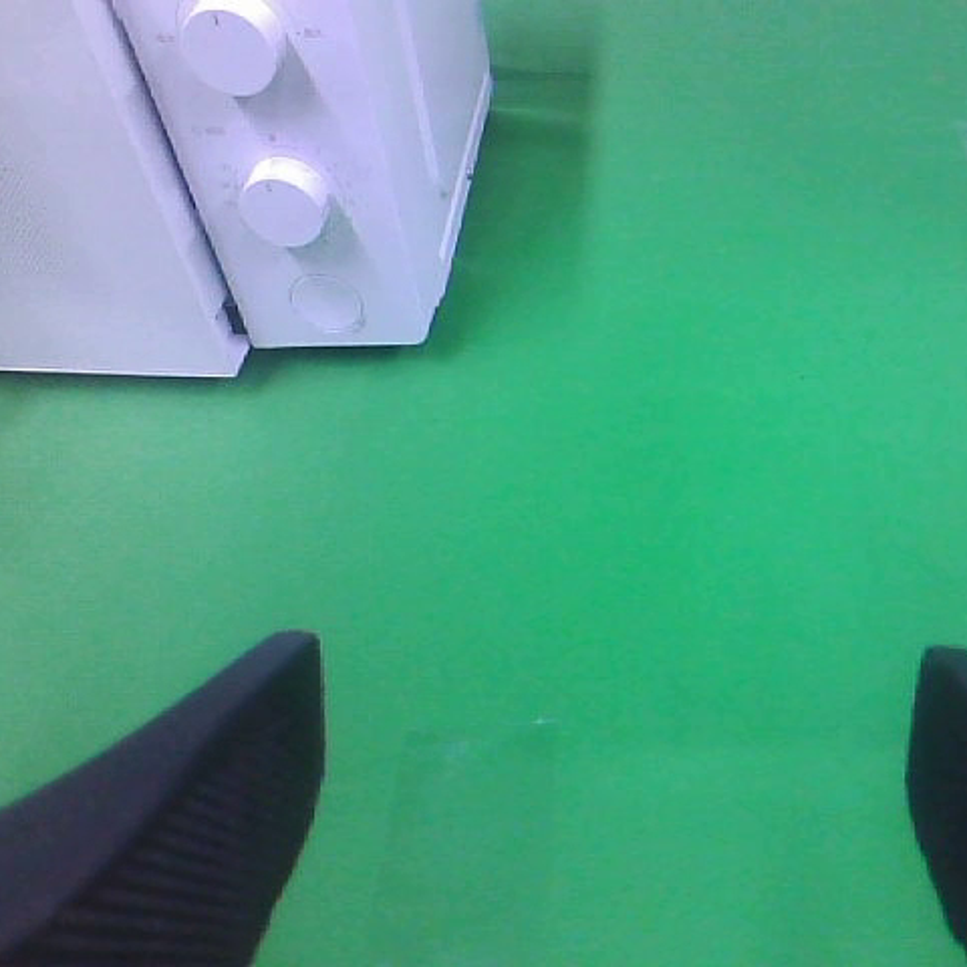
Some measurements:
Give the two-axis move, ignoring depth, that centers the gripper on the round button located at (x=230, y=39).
Needs 14.5 centimeters to the left and 7.9 centimeters up to point at the round button located at (x=230, y=39).
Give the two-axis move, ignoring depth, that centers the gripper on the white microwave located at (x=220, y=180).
Needs 17.2 centimeters to the left and 2.2 centimeters up to point at the white microwave located at (x=220, y=180).
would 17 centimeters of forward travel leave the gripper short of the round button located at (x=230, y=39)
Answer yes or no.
Yes
